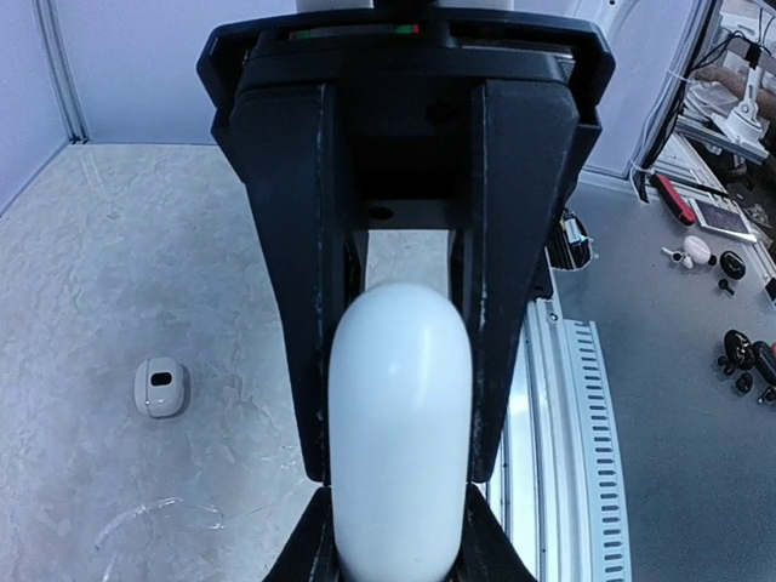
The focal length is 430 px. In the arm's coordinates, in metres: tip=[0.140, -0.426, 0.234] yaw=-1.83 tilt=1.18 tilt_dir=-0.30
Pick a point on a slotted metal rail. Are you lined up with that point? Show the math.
Slotted metal rail: at (571, 462)
Spot straight below the gripper: (394, 503)
Gap right in the picture ≈ 0.175 m
Gap up in the picture ≈ 0.080 m
Picture right, in the arm's axes = (cos(yaw), sin(yaw)) = (cos(-1.83), sin(-1.83)) = (-0.256, -0.967)
Picture up, in the arm's axes = (-sin(yaw), cos(yaw)) = (0.967, -0.256)
Move = gap right · picture right + gap up · picture up = 0.175 · (-0.256, -0.967) + 0.080 · (0.967, -0.256) = (0.033, -0.190) m
New position = tip + move = (0.140, -0.426) + (0.033, -0.190) = (0.173, -0.616) m
Length of the move = √(0.033² + (-0.190)²) = 0.193 m
Lined up (within 0.02 m)? 0.193 ≥ 0.02, so no
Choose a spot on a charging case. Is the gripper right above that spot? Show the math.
Charging case: at (159, 388)
Spot straight below the gripper: (394, 503)
Gap right in the picture ≈ -0.175 m
Gap up in the picture ≈ 0.128 m
Picture right, in the arm's axes = (cos(yaw), sin(yaw)) = (cos(-1.83), sin(-1.83)) = (-0.256, -0.967)
Picture up, in the arm's axes = (-sin(yaw), cos(yaw)) = (0.967, -0.256)
Move = gap right · picture right + gap up · picture up = -0.175 · (-0.256, -0.967) + 0.128 · (0.967, -0.256) = (0.169, 0.136) m
New position = tip + move = (0.140, -0.426) + (0.169, 0.136) = (0.309, -0.290) m
Length of the move = √(0.169² + 0.136²) = 0.217 m
Lined up (within 0.02 m)? 0.217 ≥ 0.02, so no
